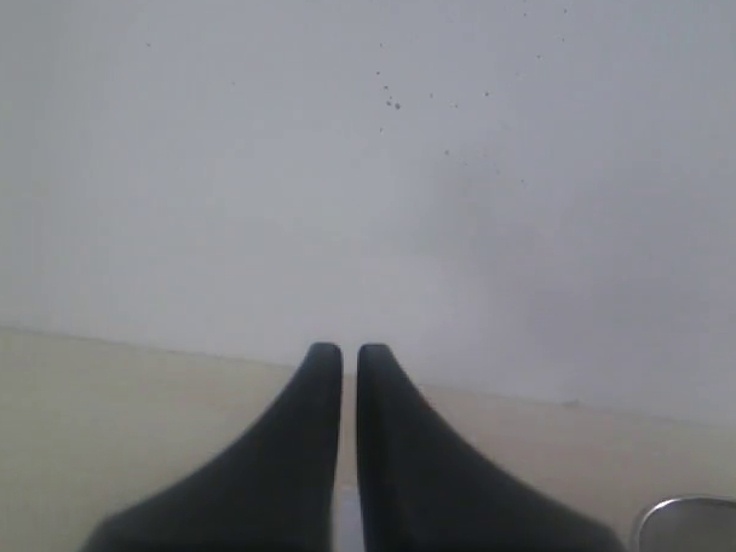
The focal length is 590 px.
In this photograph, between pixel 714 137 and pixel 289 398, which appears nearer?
pixel 289 398

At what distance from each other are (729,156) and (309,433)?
2.231 feet

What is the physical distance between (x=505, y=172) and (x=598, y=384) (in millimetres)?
284

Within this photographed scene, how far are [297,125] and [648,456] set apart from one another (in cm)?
49.2

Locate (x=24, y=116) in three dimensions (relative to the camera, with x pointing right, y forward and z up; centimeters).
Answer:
(-32.1, 55.1, 14.9)

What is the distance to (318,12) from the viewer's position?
53.9 centimetres

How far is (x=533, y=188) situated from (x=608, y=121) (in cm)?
9.7

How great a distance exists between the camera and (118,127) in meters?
0.560

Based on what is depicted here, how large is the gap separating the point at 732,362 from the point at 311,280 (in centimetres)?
50.2

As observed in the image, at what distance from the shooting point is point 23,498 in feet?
1.399

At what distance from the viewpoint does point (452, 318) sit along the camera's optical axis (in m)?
0.662

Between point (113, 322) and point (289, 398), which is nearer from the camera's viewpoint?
point (289, 398)

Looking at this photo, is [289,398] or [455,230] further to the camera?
[455,230]

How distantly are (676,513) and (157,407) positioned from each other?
1.396 feet

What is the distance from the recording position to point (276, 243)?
0.611 meters

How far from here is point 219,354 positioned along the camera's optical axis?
2.150 ft

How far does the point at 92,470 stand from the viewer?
1.521ft

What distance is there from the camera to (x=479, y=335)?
26.54 inches

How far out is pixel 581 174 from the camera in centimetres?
61.5

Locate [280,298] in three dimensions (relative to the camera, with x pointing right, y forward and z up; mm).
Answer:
(-94, 635, -24)

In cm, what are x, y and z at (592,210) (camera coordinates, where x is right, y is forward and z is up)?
(23.5, 62.9, 7.0)
